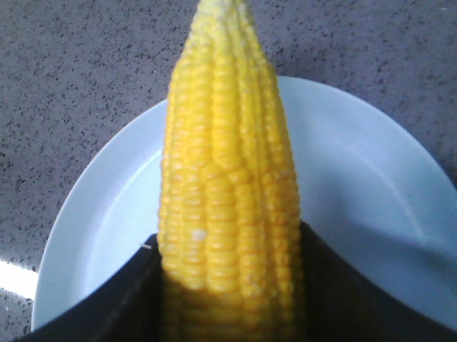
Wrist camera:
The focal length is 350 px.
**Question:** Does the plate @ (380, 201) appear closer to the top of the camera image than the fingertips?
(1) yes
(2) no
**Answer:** 1

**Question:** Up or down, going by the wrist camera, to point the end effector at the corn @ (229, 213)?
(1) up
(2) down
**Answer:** 1

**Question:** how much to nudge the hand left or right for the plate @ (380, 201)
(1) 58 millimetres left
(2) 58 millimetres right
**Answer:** 2

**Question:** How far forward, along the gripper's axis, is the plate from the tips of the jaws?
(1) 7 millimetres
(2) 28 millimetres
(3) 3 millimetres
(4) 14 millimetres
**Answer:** 2

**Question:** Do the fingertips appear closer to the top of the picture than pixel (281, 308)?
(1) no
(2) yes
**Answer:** 2

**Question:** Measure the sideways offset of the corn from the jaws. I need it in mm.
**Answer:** 2 millimetres left

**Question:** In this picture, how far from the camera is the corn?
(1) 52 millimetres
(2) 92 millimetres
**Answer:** 2

